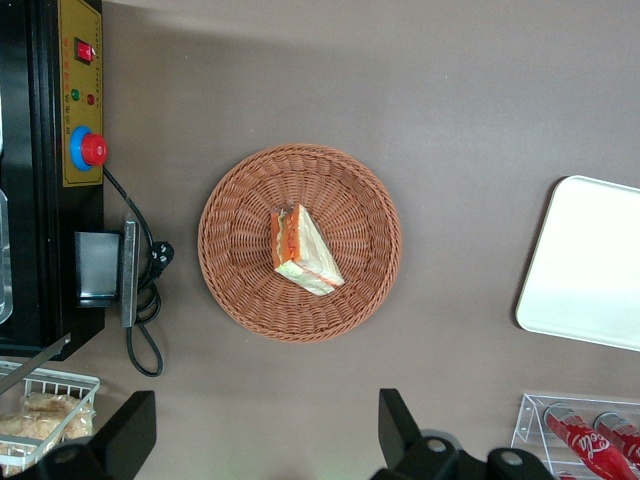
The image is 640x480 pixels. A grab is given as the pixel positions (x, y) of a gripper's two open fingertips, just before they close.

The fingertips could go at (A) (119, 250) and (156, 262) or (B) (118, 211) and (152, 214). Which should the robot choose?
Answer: A

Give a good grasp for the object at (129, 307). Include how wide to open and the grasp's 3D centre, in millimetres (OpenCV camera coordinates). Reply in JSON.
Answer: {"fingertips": [[119, 257], [154, 274]], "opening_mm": 55, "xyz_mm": [-265, 30, 551]}

